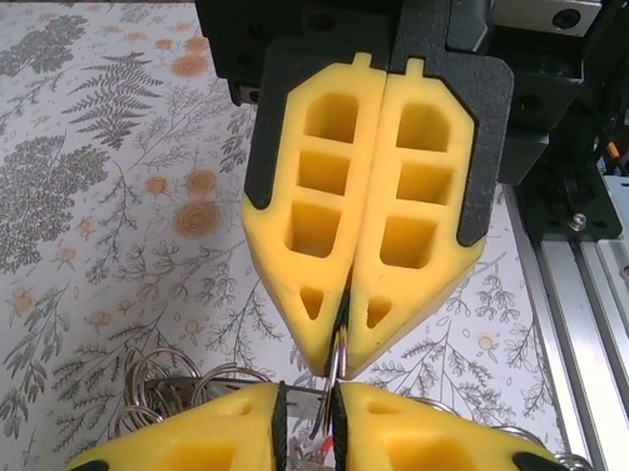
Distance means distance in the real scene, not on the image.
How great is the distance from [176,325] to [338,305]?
10.61 inches

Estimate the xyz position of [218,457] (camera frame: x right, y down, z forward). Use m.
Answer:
(-0.014, 0.033, 0.072)

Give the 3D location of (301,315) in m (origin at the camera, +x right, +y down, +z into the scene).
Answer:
(-0.003, 0.016, 0.099)

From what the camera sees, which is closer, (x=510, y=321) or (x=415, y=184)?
(x=415, y=184)

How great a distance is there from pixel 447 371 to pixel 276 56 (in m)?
0.270

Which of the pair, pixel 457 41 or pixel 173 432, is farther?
pixel 457 41

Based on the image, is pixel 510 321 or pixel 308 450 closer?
pixel 308 450

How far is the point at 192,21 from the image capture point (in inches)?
22.80

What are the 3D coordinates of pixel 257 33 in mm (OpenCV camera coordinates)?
(-15, -53, 126)

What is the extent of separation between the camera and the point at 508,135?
0.476ft

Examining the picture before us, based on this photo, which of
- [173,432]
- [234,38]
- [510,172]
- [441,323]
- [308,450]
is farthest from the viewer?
[441,323]

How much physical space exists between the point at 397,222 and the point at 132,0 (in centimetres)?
71.0

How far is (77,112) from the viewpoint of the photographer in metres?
0.481

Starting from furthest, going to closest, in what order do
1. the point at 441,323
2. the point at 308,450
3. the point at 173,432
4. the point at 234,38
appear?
1. the point at 441,323
2. the point at 308,450
3. the point at 234,38
4. the point at 173,432

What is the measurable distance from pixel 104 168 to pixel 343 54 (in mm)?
384

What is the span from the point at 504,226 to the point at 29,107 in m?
0.472

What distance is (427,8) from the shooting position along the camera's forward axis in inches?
4.15

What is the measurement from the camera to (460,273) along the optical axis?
10.0 centimetres

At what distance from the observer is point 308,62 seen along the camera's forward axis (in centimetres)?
10.5

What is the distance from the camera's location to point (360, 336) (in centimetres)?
9.9

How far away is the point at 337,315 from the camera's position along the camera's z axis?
99 mm

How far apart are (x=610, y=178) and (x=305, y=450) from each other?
342 mm

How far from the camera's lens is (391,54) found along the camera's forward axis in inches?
4.17
